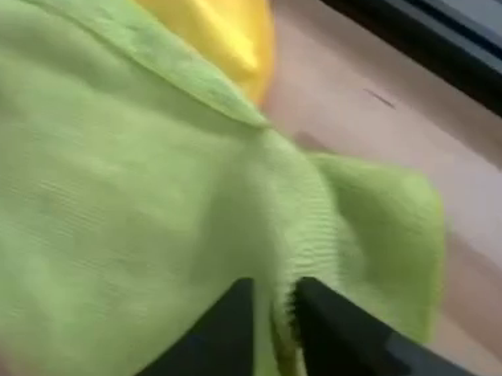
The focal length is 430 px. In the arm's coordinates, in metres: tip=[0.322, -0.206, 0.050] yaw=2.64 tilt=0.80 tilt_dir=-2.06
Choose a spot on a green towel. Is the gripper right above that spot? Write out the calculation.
Green towel: at (53, 174)
Going straight down, the gripper lands at: (279, 300)
Offset right in the picture: about -0.084 m
Offset up in the picture: about 0.059 m
Picture right, in the arm's axes = (cos(yaw), sin(yaw)) = (cos(2.64), sin(2.64)) = (-0.877, 0.481)
Picture up, in the arm's axes = (-sin(yaw), cos(yaw)) = (-0.481, -0.877)
Move = offset right * picture right + offset up * picture up = -0.084 * (-0.877, 0.481) + 0.059 * (-0.481, -0.877) = (0.045, -0.092) m
Target = tip + move = (0.322, -0.206) + (0.045, -0.092) = (0.367, -0.298) m
Distance to move = sqrt(0.045^2 + (-0.092)^2) = 0.102 m
Lined up (within 0.02 m)? 0.102 >= 0.02, so no
